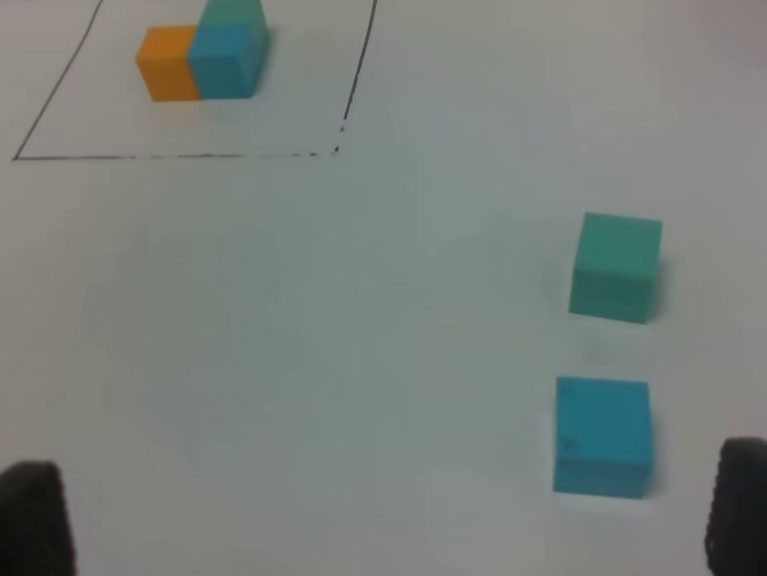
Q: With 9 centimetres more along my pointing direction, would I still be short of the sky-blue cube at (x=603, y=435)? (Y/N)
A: Y.
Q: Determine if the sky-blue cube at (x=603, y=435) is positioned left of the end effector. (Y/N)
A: N.
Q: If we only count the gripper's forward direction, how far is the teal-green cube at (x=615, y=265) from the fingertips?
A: 254 millimetres.
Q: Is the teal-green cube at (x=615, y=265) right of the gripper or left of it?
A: Right.
